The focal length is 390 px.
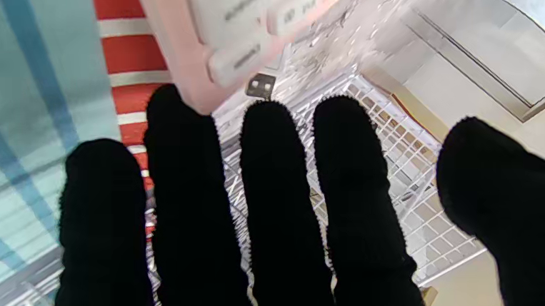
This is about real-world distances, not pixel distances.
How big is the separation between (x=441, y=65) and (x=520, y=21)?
0.18 meters

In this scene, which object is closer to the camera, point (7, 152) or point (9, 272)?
point (7, 152)

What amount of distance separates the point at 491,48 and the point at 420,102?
0.591 feet

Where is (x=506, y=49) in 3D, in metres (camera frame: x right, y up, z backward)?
(0.474, 0.211, -0.749)

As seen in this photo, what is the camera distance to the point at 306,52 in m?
0.24

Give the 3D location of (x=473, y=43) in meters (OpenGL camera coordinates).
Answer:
(0.414, 0.227, -0.771)

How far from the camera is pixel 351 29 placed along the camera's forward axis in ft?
0.90

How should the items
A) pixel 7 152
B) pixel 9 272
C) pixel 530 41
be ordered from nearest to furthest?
pixel 7 152, pixel 9 272, pixel 530 41

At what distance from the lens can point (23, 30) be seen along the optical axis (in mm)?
102

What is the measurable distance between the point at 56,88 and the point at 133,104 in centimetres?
3.1

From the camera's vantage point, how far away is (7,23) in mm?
97

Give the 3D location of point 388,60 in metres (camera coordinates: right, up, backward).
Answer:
(0.141, 0.112, -0.467)

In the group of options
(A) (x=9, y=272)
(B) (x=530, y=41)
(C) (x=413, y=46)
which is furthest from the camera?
(B) (x=530, y=41)

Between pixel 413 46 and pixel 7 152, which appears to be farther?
pixel 413 46

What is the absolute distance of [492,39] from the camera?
2.490ft

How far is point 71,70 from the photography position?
12.0 centimetres

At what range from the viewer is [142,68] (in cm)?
13.8

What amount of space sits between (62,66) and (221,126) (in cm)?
11.2

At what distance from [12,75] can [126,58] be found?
3.1cm

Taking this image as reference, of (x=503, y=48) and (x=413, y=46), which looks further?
(x=503, y=48)

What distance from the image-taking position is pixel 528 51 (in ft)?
2.41

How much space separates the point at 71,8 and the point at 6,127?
3.9 cm

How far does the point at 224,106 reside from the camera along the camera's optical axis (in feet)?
0.69
